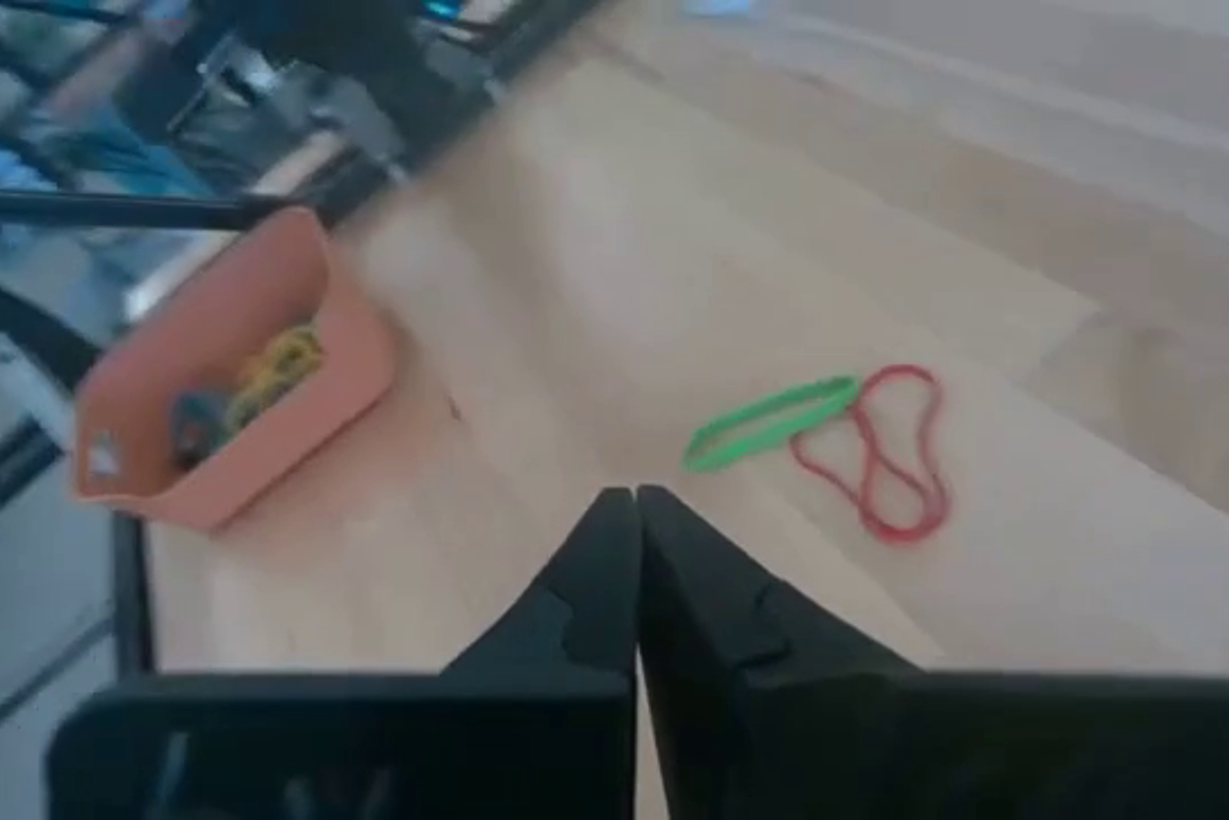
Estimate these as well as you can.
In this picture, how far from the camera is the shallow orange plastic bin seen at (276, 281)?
0.517 m
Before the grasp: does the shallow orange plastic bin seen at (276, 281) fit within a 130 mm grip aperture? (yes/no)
no
